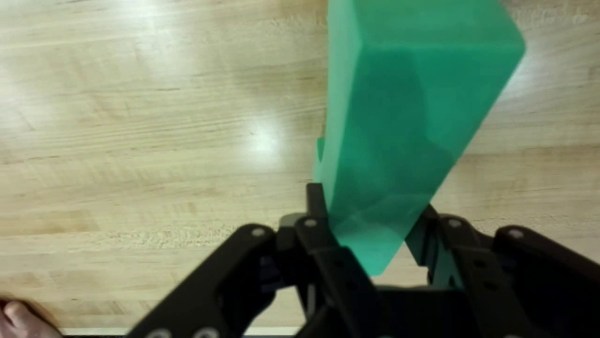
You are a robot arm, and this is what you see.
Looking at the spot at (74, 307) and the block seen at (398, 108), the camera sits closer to the block seen at (398, 108).
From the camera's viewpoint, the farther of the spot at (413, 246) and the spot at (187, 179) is the spot at (187, 179).
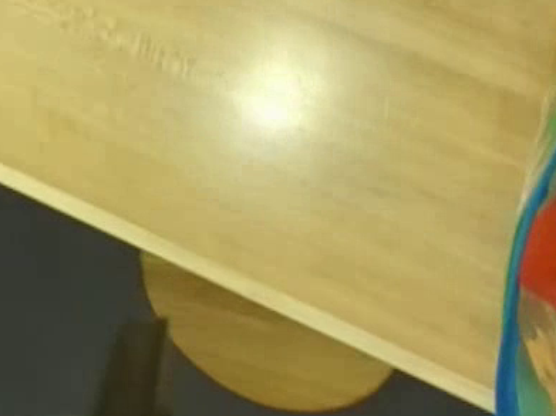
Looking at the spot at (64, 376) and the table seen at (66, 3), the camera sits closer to the table seen at (66, 3).
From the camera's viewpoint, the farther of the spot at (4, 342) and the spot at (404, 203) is the spot at (4, 342).
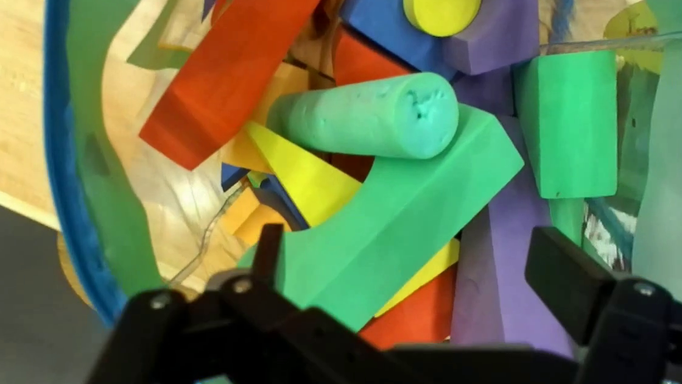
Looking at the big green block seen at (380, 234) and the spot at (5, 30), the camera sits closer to the big green block seen at (380, 234).
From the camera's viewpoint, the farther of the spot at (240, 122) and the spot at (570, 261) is the spot at (240, 122).
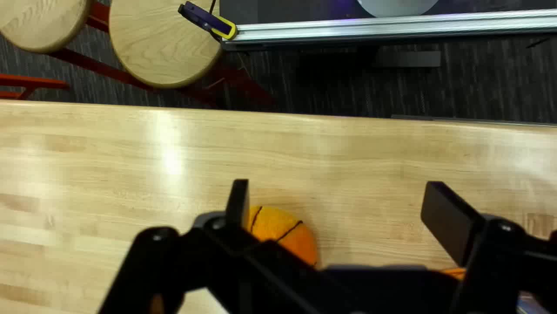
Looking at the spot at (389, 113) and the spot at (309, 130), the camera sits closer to the spot at (309, 130).
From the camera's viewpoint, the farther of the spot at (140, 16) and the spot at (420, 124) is the spot at (140, 16).
